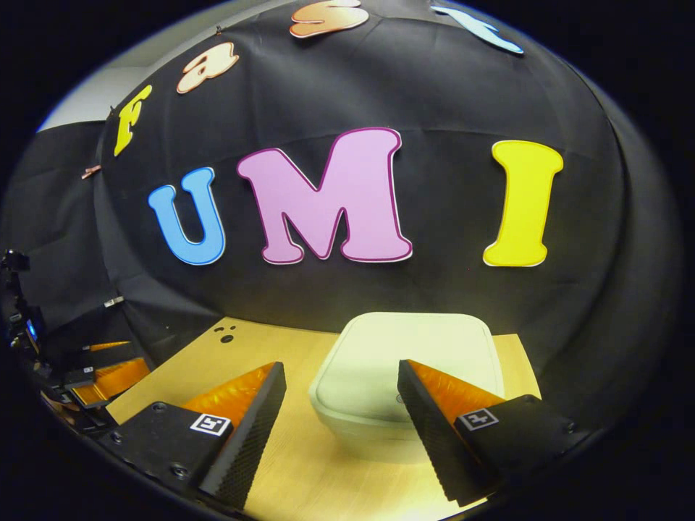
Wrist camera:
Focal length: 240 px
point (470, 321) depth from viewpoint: 28.7 cm
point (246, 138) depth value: 40.3 cm
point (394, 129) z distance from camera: 34.3 cm
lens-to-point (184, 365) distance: 54.9 cm
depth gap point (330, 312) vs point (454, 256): 19.2 cm
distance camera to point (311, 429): 35.5 cm
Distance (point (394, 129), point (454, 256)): 30.0 cm
